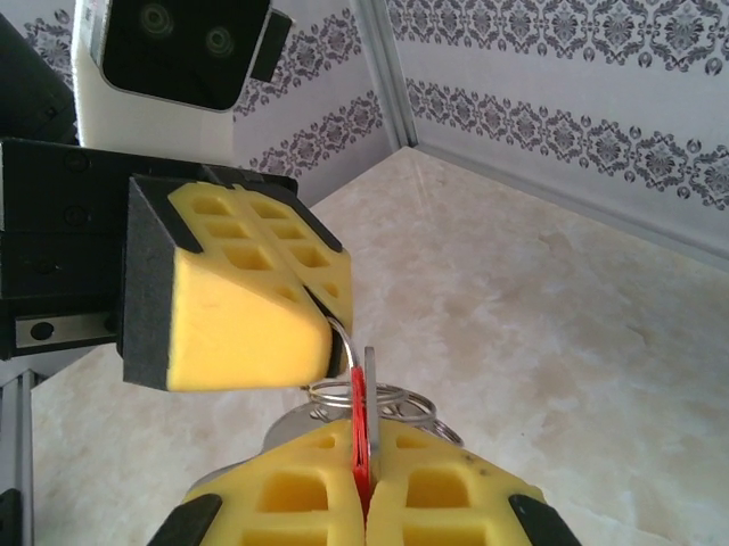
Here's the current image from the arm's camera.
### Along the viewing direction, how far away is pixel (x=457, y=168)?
71 centimeters

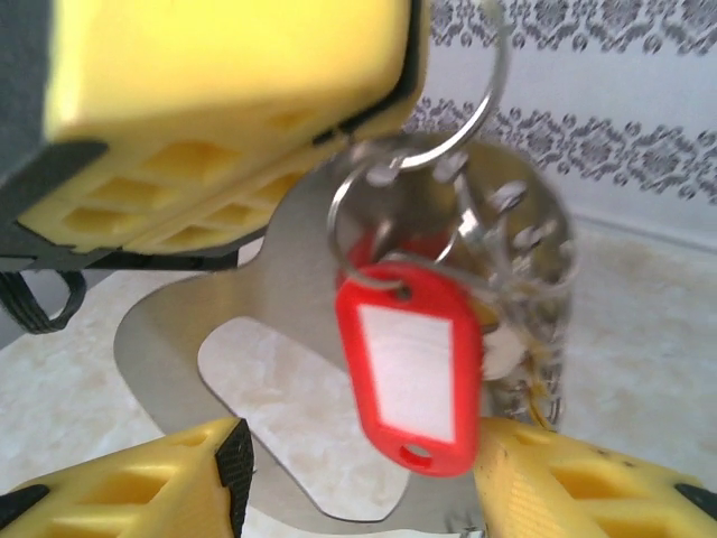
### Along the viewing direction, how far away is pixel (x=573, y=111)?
45 centimeters

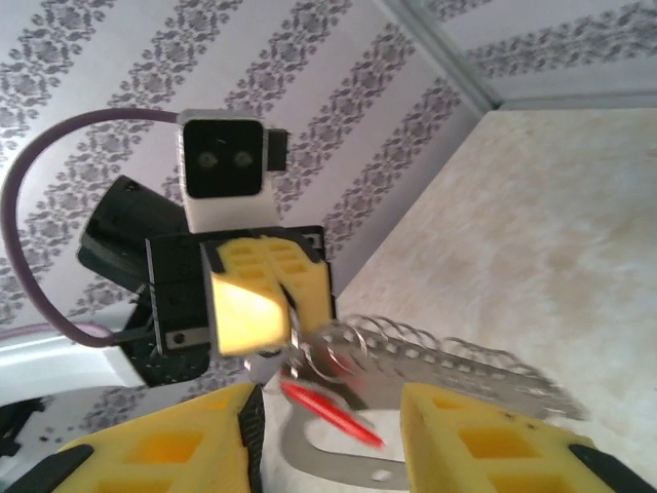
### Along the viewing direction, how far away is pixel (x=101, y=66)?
61 centimeters

